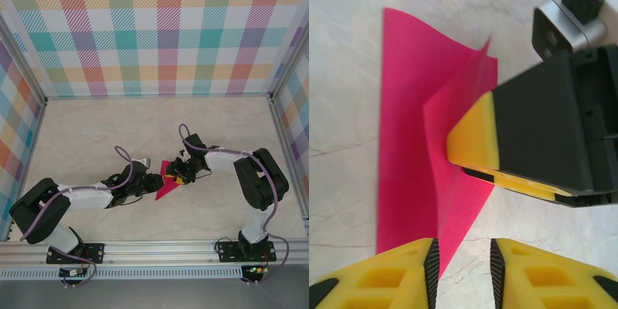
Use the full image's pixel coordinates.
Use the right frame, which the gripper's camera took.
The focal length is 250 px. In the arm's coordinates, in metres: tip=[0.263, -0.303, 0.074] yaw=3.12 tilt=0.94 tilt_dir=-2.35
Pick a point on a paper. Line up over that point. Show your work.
Paper: pixel (405, 128)
Going straight down, the gripper lands at: (391, 235)
Offset right in the image ≈ 0.005 m
Offset up in the image ≈ 0.058 m
Image right, in the arm's axes = (cos(yaw), sin(yaw)) = (cos(3.12), sin(3.12)) = (-1.000, 0.022)
Image up, in the arm's axes = (-sin(yaw), cos(yaw)) = (-0.022, -1.000)
Move = offset right · image right + offset up · image up = 0.005 · (-1.000, 0.022) + 0.058 · (-0.022, -1.000) = (-0.006, -0.058) m
New position = tip + move = (0.263, -0.303) + (-0.006, -0.058) = (0.257, -0.361) m
Distance to move = √((-0.006)² + (-0.058)²) = 0.058 m
Lined up before moving (within 0.02 m)? 0.058 ≥ 0.02, so no
